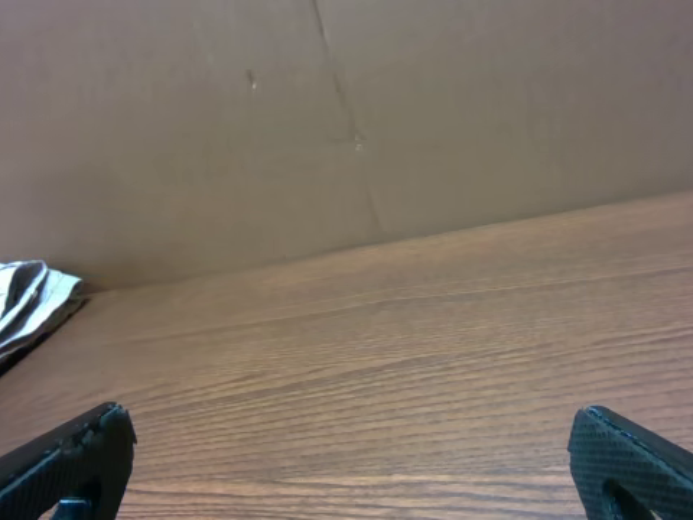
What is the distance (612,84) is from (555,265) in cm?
22.4

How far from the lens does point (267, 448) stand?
0.36 metres

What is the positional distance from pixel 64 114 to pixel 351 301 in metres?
0.47

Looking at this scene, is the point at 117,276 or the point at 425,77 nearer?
the point at 425,77

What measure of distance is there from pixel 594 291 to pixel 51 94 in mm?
700

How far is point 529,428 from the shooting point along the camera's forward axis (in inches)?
12.31

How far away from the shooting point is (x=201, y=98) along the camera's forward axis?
0.60 m

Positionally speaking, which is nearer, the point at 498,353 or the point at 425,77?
the point at 498,353

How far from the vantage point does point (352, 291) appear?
0.56 metres

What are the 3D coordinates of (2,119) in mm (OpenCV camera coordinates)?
(-481, -197, 652)

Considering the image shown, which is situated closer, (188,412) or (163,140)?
(188,412)

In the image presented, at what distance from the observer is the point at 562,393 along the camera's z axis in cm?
33.2

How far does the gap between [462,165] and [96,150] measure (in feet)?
1.65

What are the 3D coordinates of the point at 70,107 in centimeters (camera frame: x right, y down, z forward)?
(-37.2, -20.5, 62.9)

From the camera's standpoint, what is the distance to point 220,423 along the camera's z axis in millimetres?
403

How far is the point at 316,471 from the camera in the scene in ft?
1.08

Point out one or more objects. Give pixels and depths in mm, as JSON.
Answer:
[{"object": "brown cardboard wall", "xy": [328, 116], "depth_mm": 588}]

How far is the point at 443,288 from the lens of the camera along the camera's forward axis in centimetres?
50.8
